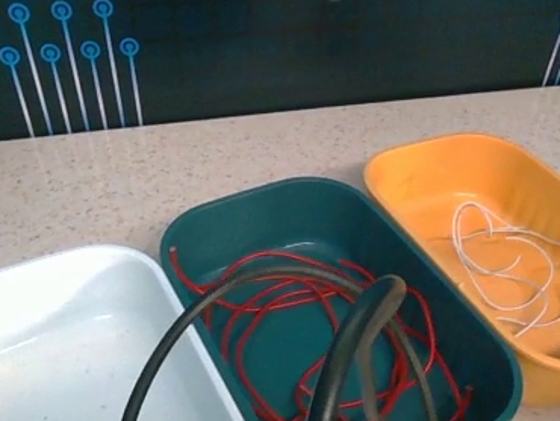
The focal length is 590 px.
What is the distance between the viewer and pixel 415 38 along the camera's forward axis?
66.4cm

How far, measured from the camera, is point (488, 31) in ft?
2.237

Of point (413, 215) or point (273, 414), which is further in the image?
point (413, 215)

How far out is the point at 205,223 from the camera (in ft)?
1.443

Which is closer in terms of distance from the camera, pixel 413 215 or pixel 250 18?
pixel 413 215

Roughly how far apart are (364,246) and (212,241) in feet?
0.387

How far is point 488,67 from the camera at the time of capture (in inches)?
28.04

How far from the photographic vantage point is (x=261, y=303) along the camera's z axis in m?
0.447

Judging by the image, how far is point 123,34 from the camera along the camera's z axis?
58.2cm

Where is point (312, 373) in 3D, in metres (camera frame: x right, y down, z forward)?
(0.023, 0.113, 0.403)

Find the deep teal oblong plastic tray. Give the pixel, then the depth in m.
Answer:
(314, 211), 0.479 m

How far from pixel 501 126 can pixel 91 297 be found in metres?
0.481

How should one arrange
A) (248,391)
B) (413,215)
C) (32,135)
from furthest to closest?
(32,135), (413,215), (248,391)

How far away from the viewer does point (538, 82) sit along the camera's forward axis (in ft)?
2.441

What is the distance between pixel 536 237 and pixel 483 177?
0.238ft

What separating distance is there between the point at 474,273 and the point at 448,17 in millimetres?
321

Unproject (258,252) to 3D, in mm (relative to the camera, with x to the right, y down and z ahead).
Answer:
(-18, 34, 479)

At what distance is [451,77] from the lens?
0.708 m
